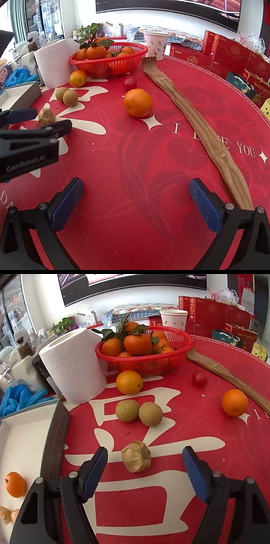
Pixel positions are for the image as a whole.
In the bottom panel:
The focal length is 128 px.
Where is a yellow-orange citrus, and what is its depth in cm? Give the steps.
Location: (129, 382)
Edge pixels: (115, 382), (143, 382)
Span in the image = 143 - 115 = 28 px
Physical span ≈ 3.6 cm
Depth = focal length * physical span / span in the image = 128 * 3.6 / 28 = 16.5 cm
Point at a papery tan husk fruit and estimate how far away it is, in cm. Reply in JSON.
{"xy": [136, 459], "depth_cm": 10.0}
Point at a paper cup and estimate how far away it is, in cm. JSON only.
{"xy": [174, 318], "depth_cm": 23.0}
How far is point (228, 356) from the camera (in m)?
0.233
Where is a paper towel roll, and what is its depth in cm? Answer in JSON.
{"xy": [75, 365], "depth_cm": 13.6}
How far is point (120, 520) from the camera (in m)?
0.087
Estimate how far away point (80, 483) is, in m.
0.064
